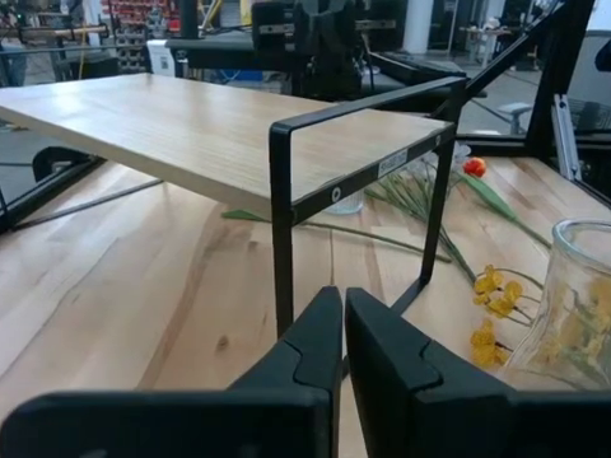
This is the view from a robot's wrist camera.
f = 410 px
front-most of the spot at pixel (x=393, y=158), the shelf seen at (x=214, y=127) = spot at pixel (x=393, y=158)
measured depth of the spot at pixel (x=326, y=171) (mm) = 216
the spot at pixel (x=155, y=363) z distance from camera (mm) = 292
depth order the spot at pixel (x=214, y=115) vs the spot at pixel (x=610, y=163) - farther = spot at pixel (x=610, y=163)
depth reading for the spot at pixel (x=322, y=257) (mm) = 409
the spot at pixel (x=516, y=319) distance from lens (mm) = 327
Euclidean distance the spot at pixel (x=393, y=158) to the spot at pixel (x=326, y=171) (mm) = 53
